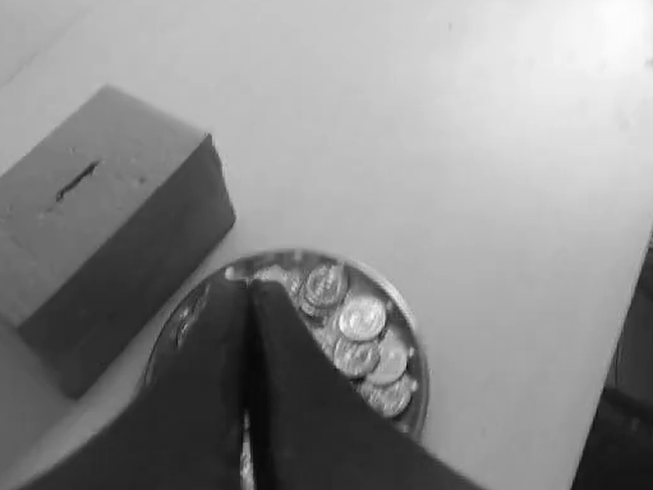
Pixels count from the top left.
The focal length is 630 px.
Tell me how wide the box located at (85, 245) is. 19.2 cm
